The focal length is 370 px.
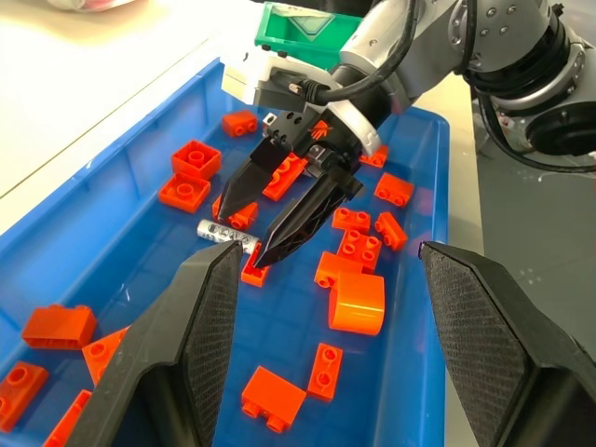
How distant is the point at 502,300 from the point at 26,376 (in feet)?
0.719

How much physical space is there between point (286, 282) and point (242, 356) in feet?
0.194

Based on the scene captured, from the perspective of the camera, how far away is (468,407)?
0.077m

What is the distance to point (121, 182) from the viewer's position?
0.826ft

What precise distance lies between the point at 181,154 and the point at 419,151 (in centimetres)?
22.3

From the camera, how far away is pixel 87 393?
183mm

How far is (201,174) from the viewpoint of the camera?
294mm

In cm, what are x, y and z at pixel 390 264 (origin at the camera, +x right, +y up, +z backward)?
(7.1, -2.9, -27.8)

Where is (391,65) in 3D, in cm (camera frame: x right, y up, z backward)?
(4.7, 8.0, -18.1)

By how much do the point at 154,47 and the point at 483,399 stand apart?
0.550 meters

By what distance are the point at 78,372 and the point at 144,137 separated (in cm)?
15.8

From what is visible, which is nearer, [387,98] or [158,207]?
[387,98]

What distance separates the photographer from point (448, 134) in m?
0.326

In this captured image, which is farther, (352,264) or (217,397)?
(352,264)

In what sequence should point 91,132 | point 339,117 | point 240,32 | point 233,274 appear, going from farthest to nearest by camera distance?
1. point 240,32
2. point 91,132
3. point 339,117
4. point 233,274

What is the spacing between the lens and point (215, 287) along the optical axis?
3.02 inches

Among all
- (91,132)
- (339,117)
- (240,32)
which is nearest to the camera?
(339,117)

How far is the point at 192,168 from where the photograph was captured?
292 millimetres

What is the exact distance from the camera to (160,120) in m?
0.277

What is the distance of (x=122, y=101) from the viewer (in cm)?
39.0

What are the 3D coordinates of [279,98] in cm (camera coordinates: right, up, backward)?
(-0.9, 6.9, -19.6)

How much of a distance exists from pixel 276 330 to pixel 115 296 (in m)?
0.104

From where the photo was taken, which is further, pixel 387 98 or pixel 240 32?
pixel 240 32
